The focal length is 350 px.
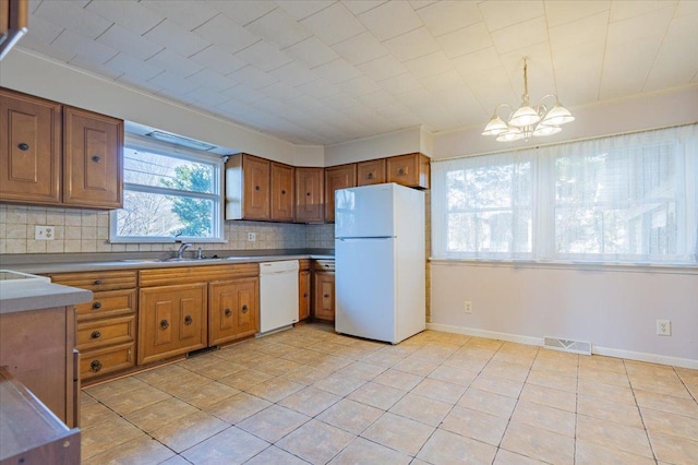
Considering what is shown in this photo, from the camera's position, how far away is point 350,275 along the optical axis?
12.6 ft

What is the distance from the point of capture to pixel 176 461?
1.67 meters

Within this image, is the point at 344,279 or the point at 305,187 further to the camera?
the point at 305,187

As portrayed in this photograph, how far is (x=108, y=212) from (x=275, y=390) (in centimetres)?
210

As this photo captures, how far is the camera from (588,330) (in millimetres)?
3248

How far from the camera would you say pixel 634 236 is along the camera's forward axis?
304 cm

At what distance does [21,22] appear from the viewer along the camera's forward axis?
830mm

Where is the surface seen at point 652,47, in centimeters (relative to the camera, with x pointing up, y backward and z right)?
(122, -230, 201)

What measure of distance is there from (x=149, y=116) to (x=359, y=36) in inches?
78.4

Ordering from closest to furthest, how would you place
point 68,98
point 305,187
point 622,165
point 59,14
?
point 59,14 < point 68,98 < point 622,165 < point 305,187

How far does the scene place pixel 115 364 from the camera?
8.54 feet

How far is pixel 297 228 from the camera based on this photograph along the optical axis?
4.98m

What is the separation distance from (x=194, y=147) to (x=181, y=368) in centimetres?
218

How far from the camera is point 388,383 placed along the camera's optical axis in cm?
257

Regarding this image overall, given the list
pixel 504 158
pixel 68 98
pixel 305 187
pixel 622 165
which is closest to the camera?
pixel 68 98

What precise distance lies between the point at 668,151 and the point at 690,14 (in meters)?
1.36

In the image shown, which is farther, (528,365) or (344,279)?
(344,279)

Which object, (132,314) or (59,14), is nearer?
(59,14)

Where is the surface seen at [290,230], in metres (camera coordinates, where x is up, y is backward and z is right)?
(0.02, -4.88, -0.82)

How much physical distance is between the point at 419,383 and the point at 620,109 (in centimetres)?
299

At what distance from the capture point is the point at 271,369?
112 inches

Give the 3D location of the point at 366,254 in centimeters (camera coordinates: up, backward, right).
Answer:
(-24, -369, 19)

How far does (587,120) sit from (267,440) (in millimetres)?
3709
